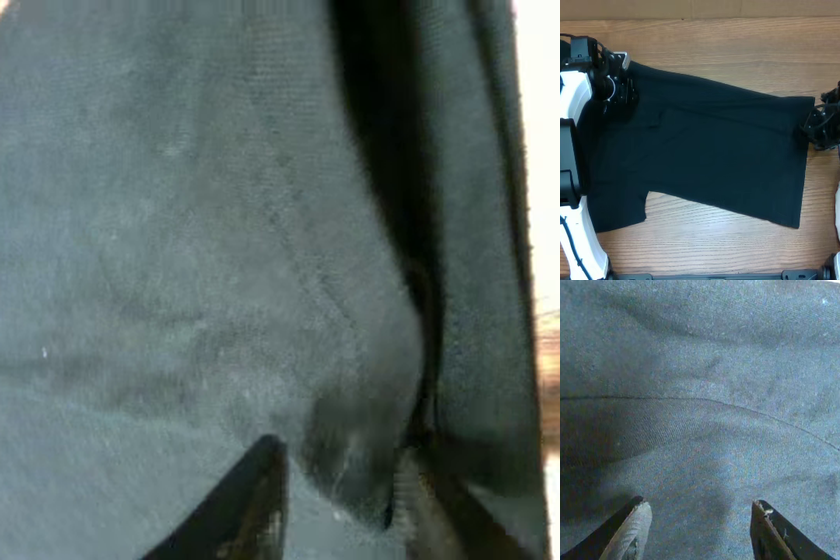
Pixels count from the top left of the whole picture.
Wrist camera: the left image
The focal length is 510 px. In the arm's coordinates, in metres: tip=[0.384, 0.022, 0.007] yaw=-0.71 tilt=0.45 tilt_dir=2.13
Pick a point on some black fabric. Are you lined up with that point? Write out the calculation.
Black fabric: at (157, 280)
Going straight down, the gripper lands at: (366, 425)
Offset right in the image: about -0.056 m
Offset up in the image: about 0.025 m
Image right, in the arm's axes = (cos(yaw), sin(yaw)) = (cos(-0.71), sin(-0.71)) = (0.758, -0.652)
Image up, in the arm's axes = (-sin(yaw), cos(yaw)) = (0.652, 0.758)
Move = offset right * image right + offset up * image up = -0.056 * (0.758, -0.652) + 0.025 * (0.652, 0.758) = (-0.026, 0.055) m
New position = tip + move = (0.384, 0.022) + (-0.026, 0.055) = (0.358, 0.077) m
Distance to move = sqrt((-0.026)^2 + 0.055^2) = 0.061 m
Lined up (within 0.02 m)? 0.061 >= 0.02, so no
